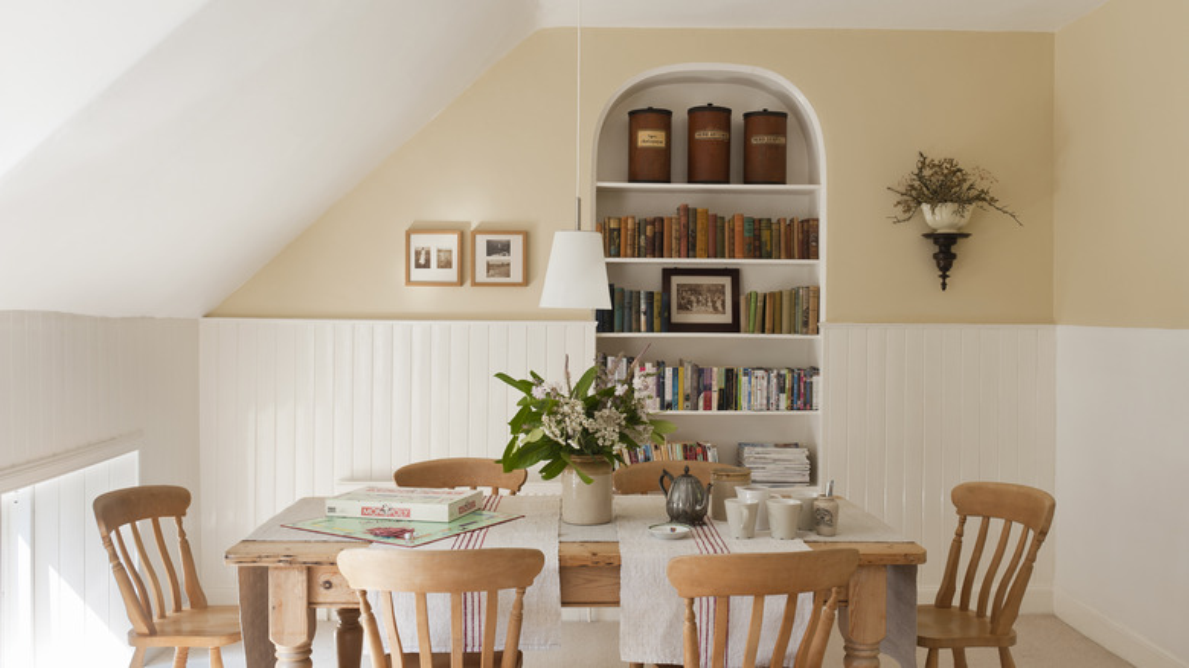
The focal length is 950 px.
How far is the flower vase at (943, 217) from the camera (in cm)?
424.6
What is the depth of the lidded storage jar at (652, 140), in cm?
446.9
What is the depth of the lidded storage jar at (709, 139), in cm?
447.3
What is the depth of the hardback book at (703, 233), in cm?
448.8
